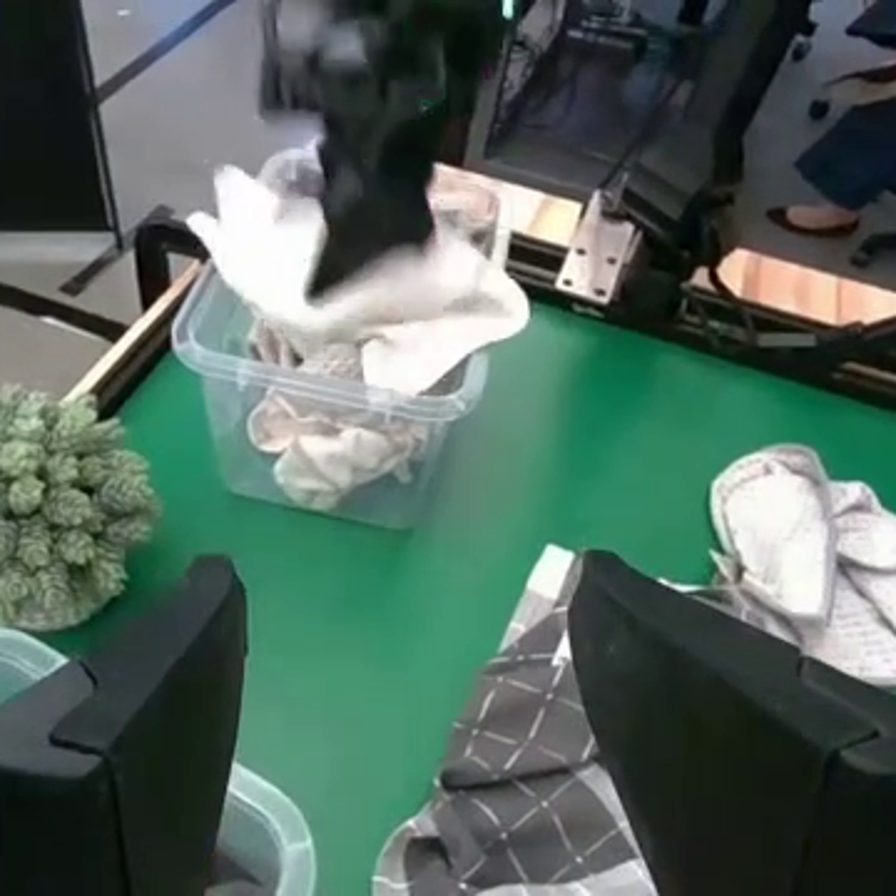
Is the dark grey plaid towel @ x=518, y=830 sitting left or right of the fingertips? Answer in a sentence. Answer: Relative to the gripper, the dark grey plaid towel @ x=518, y=830 is on the right.
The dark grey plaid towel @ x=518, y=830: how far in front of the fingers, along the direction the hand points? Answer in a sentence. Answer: To be level with the dark grey plaid towel @ x=518, y=830, the gripper must still advance 9.3 in.
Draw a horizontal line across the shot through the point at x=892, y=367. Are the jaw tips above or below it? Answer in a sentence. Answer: In the shot, the jaw tips are below the point at x=892, y=367.
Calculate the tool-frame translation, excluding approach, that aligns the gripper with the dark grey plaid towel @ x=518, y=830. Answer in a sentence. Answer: The alignment correction needed for the dark grey plaid towel @ x=518, y=830 in the gripper's frame is 3.5 in right and 10.9 in down.
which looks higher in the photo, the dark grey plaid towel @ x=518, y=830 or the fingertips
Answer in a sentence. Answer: In the photo, the fingertips appear higher than the dark grey plaid towel @ x=518, y=830.
